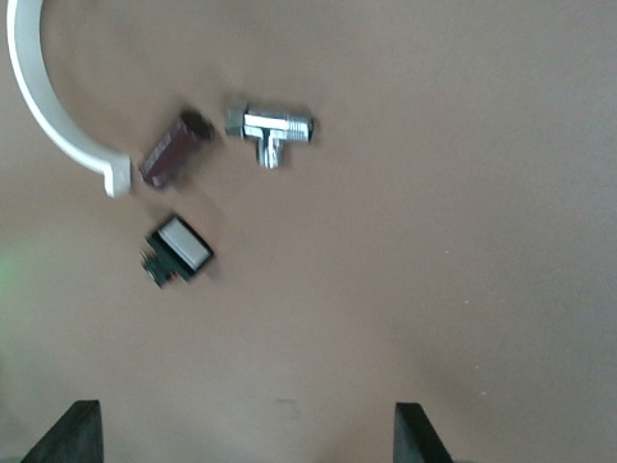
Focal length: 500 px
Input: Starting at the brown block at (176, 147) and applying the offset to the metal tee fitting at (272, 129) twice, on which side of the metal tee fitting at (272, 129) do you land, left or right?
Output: right
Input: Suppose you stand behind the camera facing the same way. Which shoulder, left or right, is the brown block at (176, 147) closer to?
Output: left
